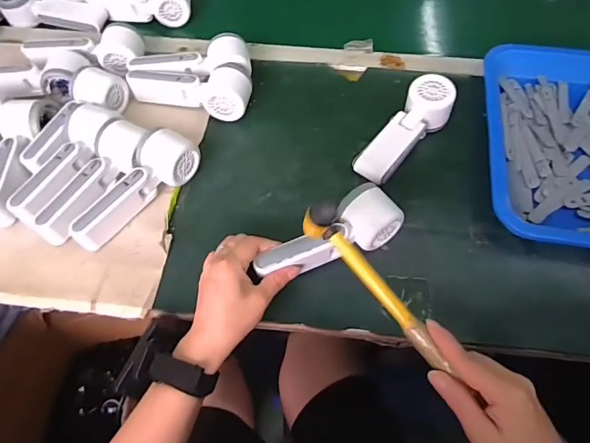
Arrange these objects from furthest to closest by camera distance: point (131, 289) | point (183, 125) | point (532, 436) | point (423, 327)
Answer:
point (183, 125)
point (131, 289)
point (423, 327)
point (532, 436)

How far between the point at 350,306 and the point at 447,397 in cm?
13.3

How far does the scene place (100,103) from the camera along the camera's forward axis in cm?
55.8

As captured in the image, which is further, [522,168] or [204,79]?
[204,79]

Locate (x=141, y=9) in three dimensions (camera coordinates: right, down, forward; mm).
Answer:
(-249, -343, 695)

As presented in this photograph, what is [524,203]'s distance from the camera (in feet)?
1.680

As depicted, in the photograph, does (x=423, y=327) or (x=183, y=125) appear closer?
(x=423, y=327)

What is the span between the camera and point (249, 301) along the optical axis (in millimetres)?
400

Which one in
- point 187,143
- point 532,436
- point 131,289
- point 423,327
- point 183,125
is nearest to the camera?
point 532,436

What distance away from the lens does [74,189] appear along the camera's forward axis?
18.97 inches

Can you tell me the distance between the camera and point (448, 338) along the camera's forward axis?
0.353m

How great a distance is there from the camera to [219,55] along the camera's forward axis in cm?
59.9

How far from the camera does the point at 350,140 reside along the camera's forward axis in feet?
1.899

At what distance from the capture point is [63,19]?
69.0 cm

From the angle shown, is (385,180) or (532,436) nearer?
(532,436)

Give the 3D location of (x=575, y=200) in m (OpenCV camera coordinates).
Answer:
(0.333, -0.025, 0.511)

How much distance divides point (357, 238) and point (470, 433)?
0.205 metres

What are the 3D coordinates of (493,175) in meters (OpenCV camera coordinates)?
(0.231, -0.053, 0.501)

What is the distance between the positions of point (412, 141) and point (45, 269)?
1.492ft

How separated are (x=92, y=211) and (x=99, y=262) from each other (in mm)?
59

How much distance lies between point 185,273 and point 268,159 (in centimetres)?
18.3

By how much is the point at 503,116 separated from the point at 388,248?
0.256 meters

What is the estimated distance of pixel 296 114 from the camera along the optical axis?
1.973ft
